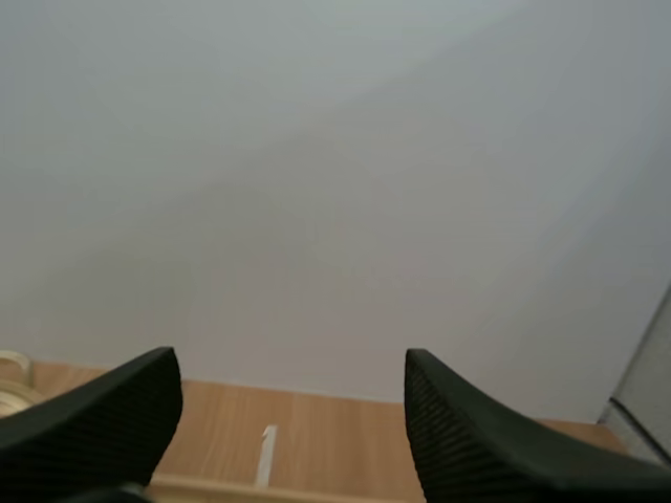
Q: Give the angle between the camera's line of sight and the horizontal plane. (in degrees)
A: 23°
